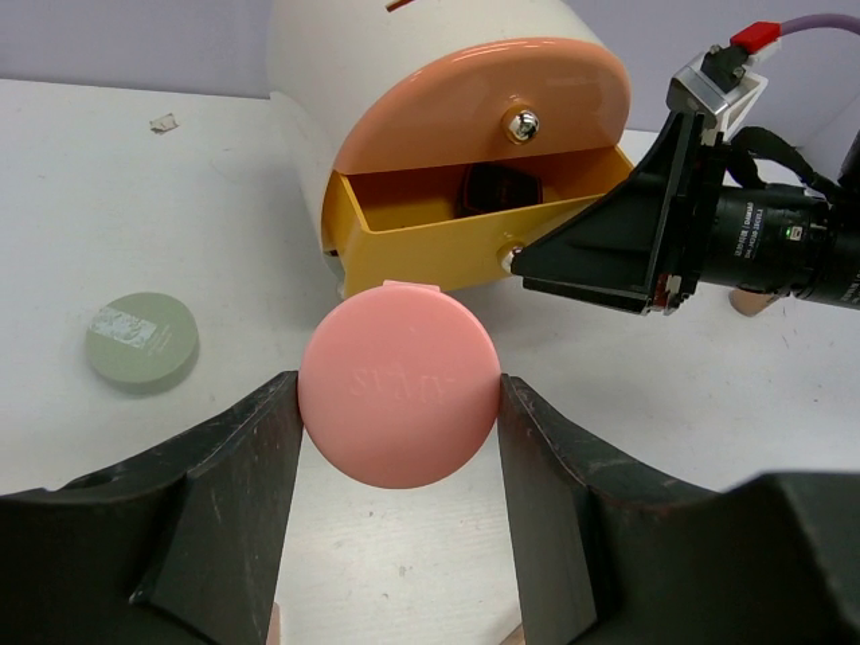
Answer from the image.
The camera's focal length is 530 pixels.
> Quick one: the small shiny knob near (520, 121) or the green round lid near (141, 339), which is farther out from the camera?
Looks like the green round lid.
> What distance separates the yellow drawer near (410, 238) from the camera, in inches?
It's about 12.2 in away.
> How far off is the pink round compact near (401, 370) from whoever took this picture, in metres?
The camera is 0.140 m from the pink round compact near (401, 370).
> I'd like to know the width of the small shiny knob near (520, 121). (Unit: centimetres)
About 2.0 cm across.
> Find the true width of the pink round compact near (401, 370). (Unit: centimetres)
Something like 5.5 cm.
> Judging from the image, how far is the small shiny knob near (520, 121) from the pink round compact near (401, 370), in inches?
Around 8.9 in, point to point.
